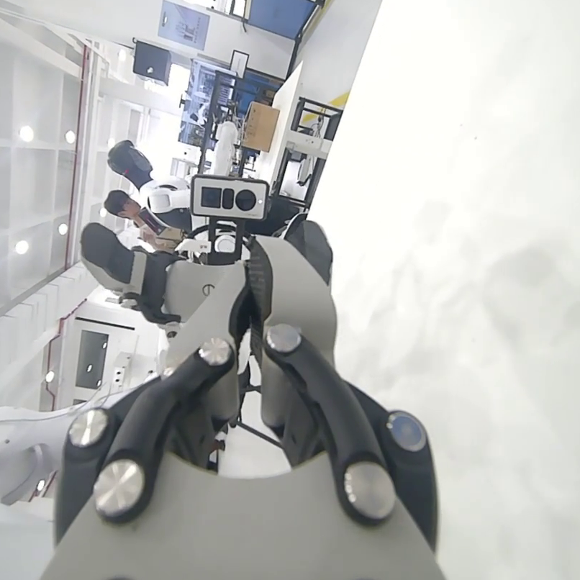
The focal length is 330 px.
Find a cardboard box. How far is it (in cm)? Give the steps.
Pixel: (262, 118)
Endpoints: (254, 149), (265, 105)
Span in the image = √((265 − 254)² + (149 − 105)²) = 45 px
True span ≈ 23.0 cm
Depth = focal length × true span / span in the image = 330 × 23.0 / 45 = 168.7 cm
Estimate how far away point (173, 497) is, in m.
0.059
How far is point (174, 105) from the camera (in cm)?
499.1
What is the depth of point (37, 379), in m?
5.088
